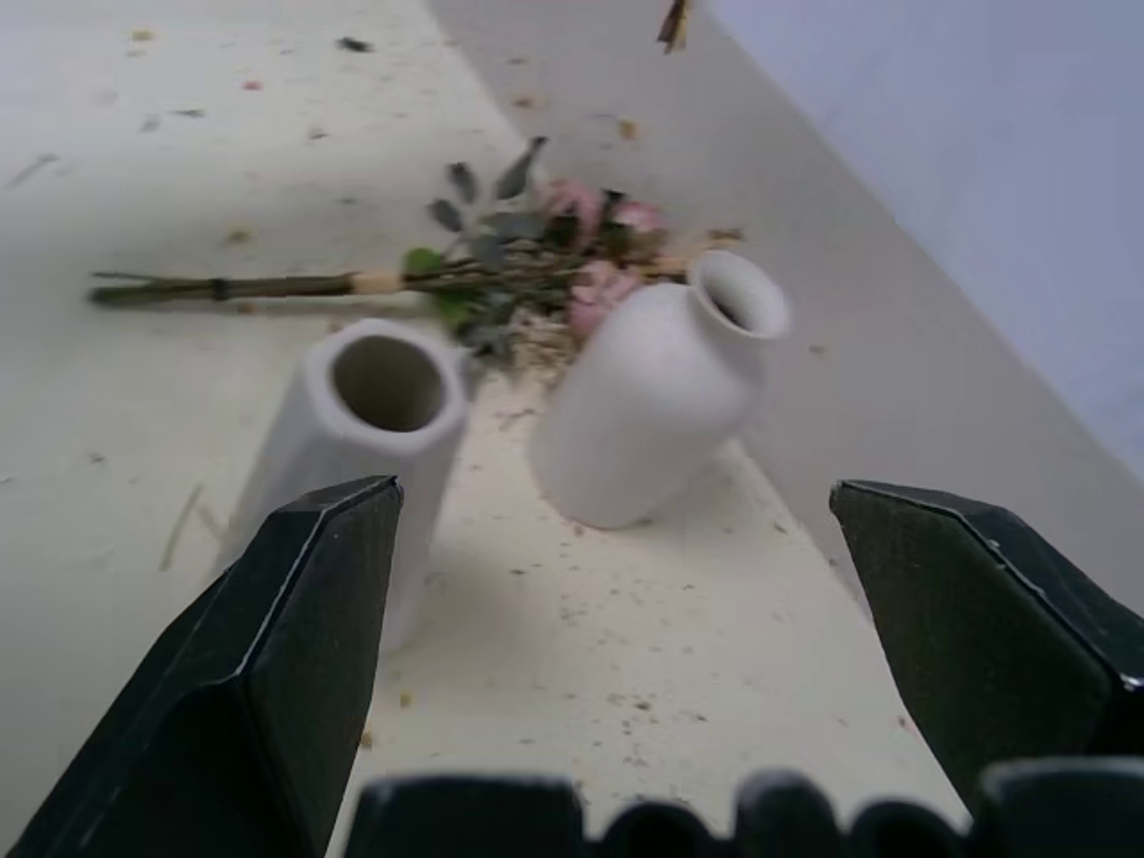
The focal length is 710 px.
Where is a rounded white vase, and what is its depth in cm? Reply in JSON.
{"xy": [665, 383], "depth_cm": 27.9}
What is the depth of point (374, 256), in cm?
39.5
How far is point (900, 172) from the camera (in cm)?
66.4
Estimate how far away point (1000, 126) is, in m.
0.592
